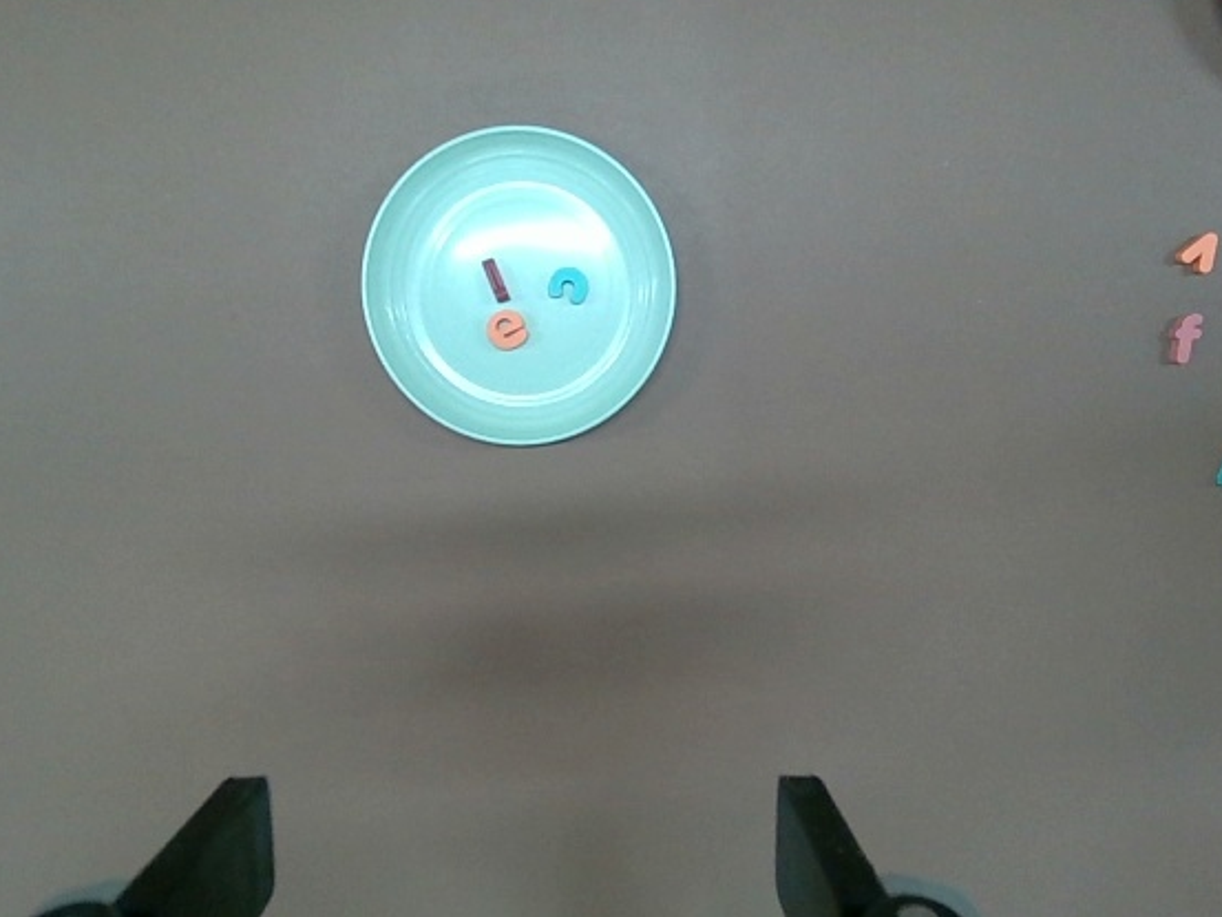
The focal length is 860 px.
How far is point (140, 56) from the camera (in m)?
0.535
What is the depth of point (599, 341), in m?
0.563
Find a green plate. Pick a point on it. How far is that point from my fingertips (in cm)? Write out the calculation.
Where the fingertips would meet: pixel (527, 794), depth: about 16.4 cm
Green plate: pixel (420, 217), depth: about 54.6 cm
Forward = object depth - fingertip depth = 54.6 - 16.4 = 38.2 cm
Right of the fingertips: about -9.2 cm
Down from the fingertips: about -22.4 cm
Distance = sqrt(forward^2 + right^2 + down^2) = sqrt(38.2^2 + (-9.2)^2 + (-22.4)^2) = 45.2 cm
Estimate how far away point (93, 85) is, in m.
0.537
